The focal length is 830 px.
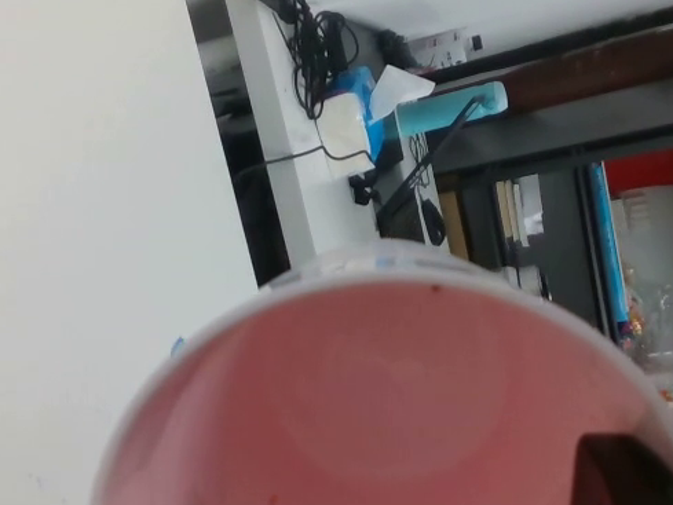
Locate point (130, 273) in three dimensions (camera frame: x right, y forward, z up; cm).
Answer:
(-13.3, 53.8, -1.3)

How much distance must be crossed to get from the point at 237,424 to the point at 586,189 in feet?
8.107

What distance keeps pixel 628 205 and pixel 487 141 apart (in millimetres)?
496

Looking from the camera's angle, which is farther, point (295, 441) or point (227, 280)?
point (227, 280)

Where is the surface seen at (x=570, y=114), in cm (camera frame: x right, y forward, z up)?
(76.4, 277.5, 45.0)

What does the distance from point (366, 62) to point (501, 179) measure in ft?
3.782

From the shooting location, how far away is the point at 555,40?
2.575m

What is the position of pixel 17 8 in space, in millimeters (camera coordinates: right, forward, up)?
(-182, 483, 138)

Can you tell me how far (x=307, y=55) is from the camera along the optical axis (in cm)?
108.1

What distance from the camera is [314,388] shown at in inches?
5.91

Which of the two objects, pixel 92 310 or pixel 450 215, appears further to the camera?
pixel 450 215

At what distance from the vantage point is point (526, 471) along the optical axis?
14.3 cm

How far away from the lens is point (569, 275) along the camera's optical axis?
8.300ft

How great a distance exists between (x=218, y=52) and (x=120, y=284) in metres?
0.537

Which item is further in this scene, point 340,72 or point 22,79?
point 340,72

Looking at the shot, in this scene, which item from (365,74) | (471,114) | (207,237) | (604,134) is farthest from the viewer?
(604,134)

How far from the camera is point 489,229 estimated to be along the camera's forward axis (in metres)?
2.527

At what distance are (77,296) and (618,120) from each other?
100.02 inches

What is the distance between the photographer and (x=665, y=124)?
2580mm

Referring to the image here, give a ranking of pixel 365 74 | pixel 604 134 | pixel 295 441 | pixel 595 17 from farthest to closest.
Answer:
pixel 604 134
pixel 595 17
pixel 365 74
pixel 295 441

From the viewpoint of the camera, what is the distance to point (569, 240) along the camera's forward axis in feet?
8.278

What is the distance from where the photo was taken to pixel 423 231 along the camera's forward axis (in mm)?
1770

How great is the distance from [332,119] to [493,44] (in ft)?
4.657
